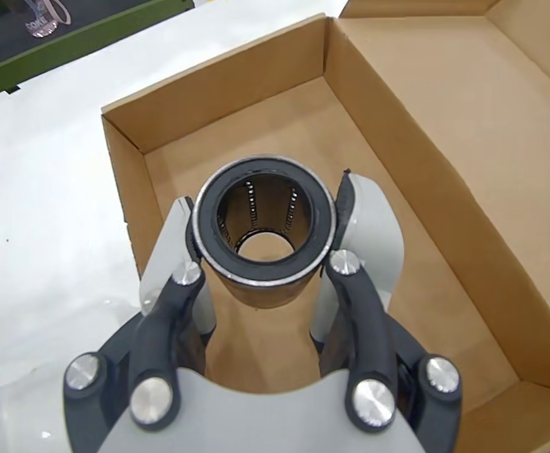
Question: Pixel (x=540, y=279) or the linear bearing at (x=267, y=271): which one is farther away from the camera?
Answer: pixel (x=540, y=279)

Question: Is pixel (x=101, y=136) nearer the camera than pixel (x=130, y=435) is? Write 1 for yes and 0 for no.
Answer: 0

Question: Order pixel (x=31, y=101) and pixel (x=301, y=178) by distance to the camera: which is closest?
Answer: pixel (x=301, y=178)

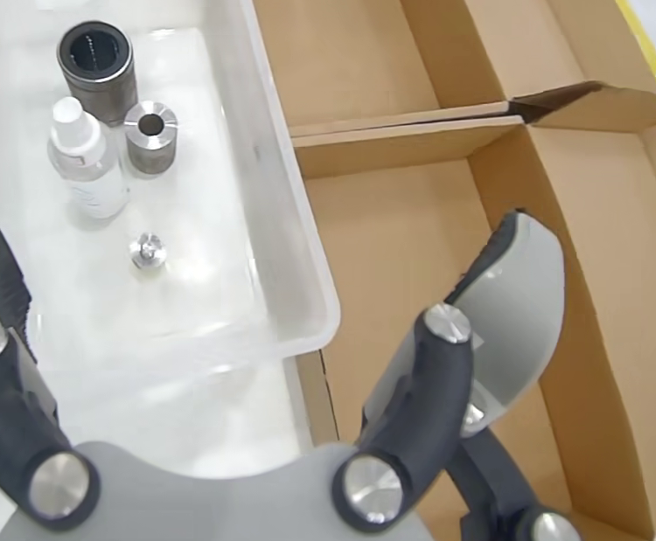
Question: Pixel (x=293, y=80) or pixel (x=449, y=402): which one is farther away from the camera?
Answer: pixel (x=293, y=80)

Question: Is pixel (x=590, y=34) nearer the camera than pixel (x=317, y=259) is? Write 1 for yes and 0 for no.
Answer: 0

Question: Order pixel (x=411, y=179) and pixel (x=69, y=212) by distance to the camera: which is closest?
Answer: pixel (x=69, y=212)

